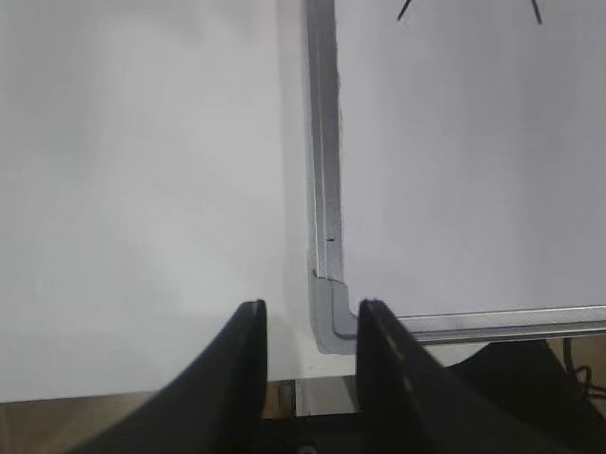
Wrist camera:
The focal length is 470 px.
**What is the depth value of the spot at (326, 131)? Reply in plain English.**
Roughly 11.0 in.

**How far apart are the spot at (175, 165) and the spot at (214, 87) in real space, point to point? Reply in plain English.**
Best guess: 2.0 in.

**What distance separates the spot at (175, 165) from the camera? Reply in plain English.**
11.0 in.

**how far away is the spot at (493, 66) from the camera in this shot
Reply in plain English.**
Its depth is about 11.0 in.

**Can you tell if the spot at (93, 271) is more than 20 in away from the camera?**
No.

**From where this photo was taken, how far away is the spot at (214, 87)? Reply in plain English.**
10.8 in.

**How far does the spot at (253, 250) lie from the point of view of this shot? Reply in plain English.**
About 11.4 in.

